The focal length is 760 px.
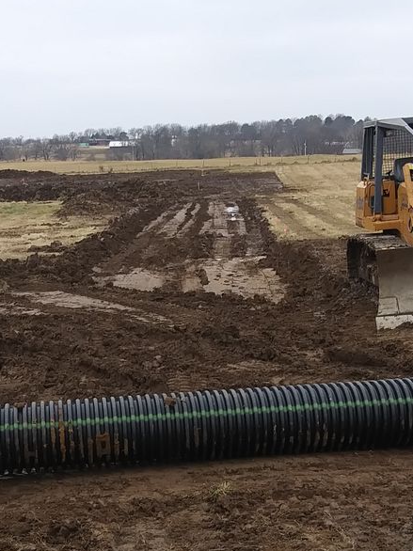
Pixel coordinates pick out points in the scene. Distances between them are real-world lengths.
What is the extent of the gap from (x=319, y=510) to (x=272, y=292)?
873cm

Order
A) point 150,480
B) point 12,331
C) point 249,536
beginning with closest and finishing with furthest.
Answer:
point 249,536 < point 150,480 < point 12,331

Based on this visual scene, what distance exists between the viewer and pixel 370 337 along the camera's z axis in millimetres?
10726

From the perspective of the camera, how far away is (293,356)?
990 centimetres

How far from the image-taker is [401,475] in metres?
6.40

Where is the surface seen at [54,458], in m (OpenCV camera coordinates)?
(-1.36, 1.63, 6.60)

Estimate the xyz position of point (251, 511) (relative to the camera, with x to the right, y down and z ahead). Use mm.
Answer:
(354, 1841, 5774)

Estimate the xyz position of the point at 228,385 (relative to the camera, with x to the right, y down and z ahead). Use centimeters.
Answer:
(25, 127, 871)

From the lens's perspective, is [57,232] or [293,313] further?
[57,232]

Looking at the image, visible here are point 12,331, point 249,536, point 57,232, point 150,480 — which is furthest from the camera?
point 57,232

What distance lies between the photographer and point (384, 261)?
36.5 feet

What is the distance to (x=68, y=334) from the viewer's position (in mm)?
11152

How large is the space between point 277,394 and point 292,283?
8068 millimetres

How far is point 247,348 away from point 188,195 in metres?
30.8

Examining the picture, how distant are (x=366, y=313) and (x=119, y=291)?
4.96m

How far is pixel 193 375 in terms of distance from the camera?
9.13 metres

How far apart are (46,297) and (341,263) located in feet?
21.6

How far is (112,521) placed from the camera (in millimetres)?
5729

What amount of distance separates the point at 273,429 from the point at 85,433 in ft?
5.58

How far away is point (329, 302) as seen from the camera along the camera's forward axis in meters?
13.1

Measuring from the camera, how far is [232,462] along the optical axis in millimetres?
6839

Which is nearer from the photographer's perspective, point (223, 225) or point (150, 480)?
point (150, 480)
